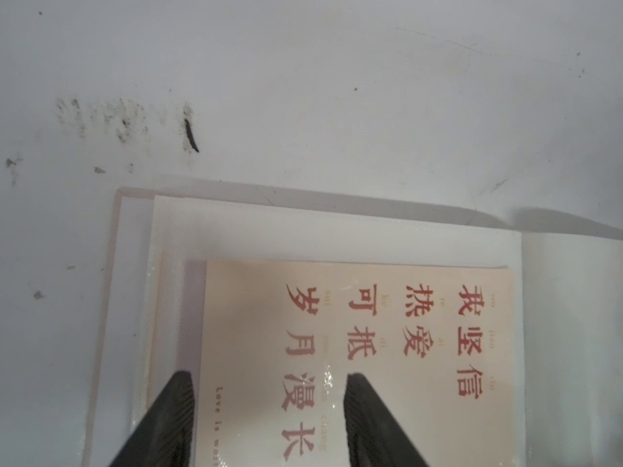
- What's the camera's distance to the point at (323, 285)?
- 137 millimetres
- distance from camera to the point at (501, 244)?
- 168 millimetres
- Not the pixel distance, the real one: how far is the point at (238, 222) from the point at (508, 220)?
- 144 millimetres
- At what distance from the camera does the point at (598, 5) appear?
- 221 millimetres
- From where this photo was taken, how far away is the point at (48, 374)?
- 113 millimetres
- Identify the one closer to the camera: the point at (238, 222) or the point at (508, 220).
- The point at (238, 222)
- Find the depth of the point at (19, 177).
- 111 millimetres
